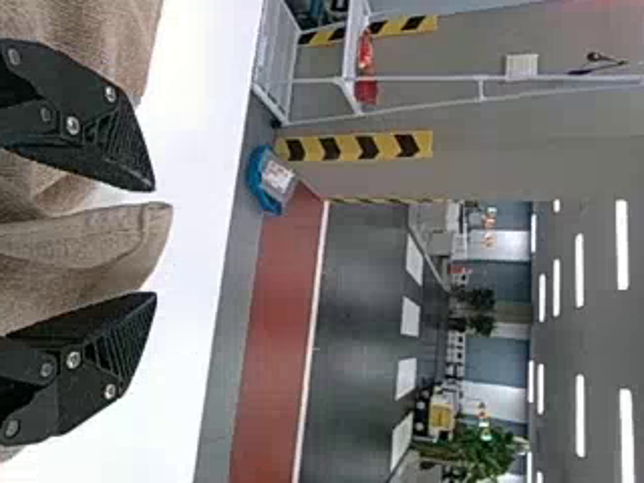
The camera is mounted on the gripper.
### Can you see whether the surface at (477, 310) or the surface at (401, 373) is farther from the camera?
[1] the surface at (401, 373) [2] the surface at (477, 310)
2

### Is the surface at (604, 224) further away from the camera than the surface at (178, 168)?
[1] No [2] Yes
2

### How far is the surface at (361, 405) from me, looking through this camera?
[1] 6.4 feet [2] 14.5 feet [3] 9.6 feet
2

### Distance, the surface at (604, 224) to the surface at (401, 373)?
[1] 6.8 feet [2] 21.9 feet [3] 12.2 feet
3

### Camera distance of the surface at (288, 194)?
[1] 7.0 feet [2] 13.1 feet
1

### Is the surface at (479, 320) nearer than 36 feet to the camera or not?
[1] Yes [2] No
2

